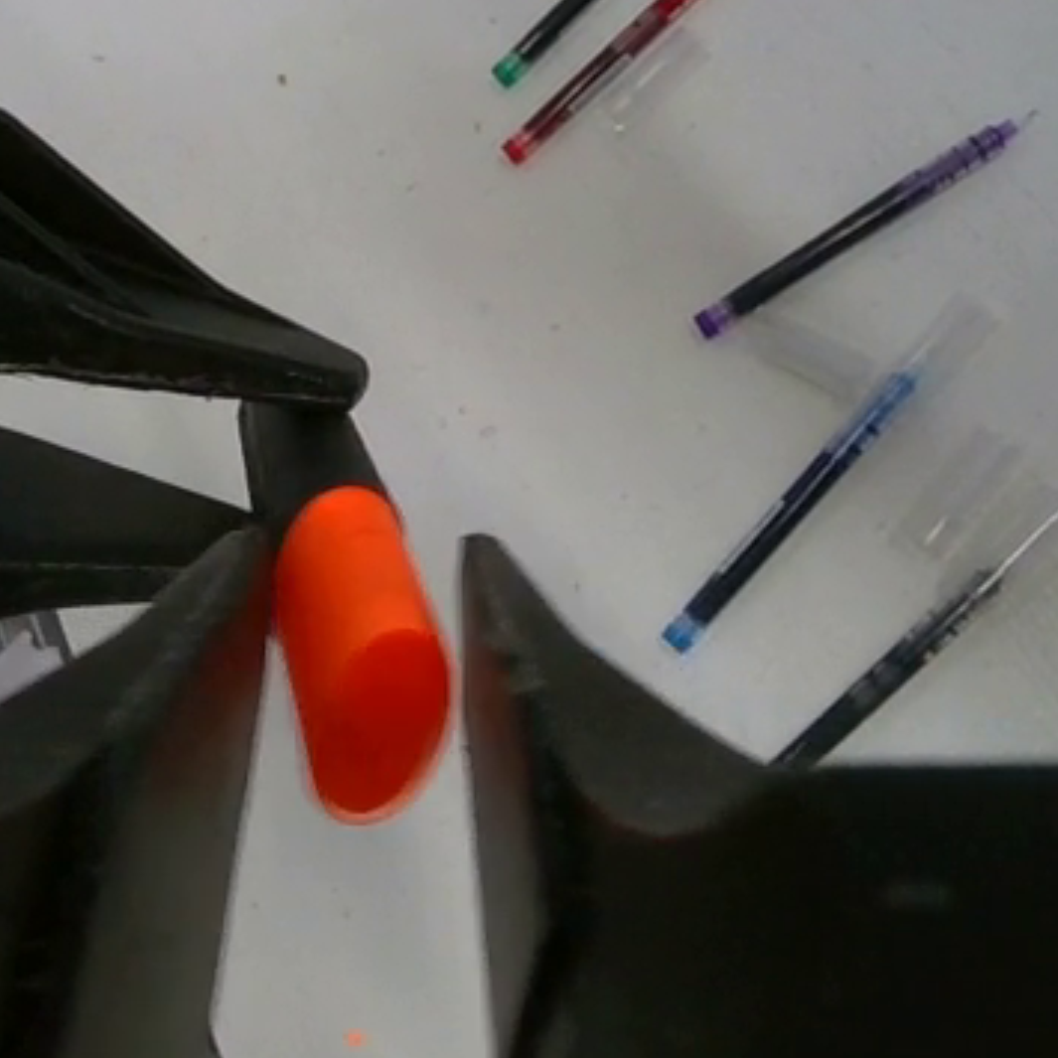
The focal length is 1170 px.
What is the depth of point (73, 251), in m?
0.169
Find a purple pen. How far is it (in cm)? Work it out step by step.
Location: (961, 162)
Edges: (697, 329), (1031, 115)
Apparent span = √((1031 − 697)² + (329 − 115)²) = 397 px
True span ≈ 12.3 cm
Depth = focal length × true span ÷ apparent span = 1170 × 12.3 ÷ 397 = 36.2 cm
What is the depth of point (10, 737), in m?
0.082
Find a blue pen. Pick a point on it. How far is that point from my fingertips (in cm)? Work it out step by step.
Where the fingertips would meet: pixel (366, 555), depth ≈ 14.9 cm
Blue pen: pixel (961, 326), depth ≈ 36.1 cm
Forward = object depth − fingertip depth = 36.1 − 14.9 = 21.2 cm
Right of the fingertips ≈ 17.6 cm
Down from the fingertips ≈ -4.7 cm
Distance = √(forward² + right² + down²) = √(21.2² + 17.6² + (-4.7)²) = 28.0 cm
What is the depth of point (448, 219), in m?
0.460
